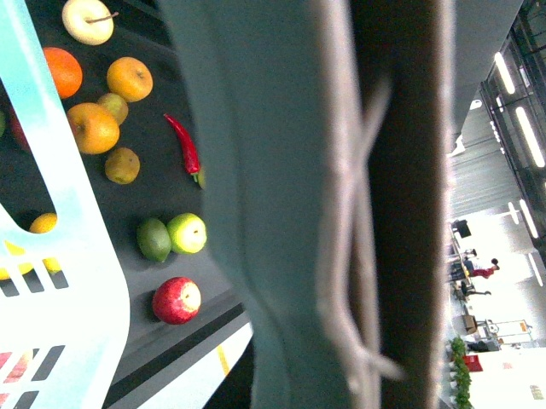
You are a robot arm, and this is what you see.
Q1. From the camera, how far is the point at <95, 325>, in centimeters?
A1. 21.7 cm

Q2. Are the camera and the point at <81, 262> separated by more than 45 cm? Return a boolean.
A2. false

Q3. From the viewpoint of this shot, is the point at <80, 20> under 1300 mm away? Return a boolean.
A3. true

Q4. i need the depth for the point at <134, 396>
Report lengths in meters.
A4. 0.471 m

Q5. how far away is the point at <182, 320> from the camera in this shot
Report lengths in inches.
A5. 23.0 in

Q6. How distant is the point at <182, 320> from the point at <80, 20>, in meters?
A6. 0.562 m

